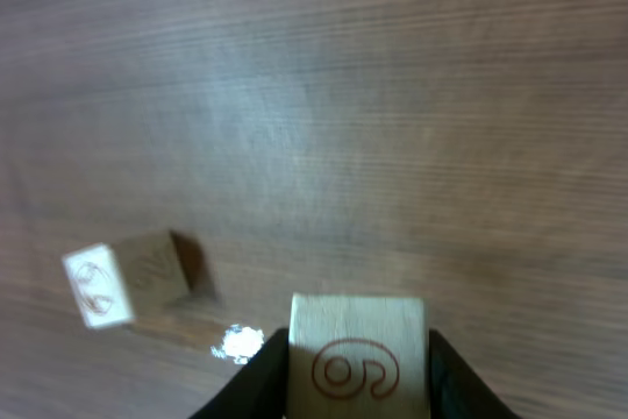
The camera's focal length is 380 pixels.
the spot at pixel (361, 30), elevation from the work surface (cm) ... 0.0
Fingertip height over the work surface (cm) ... 4.4
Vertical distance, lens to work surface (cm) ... 12.7
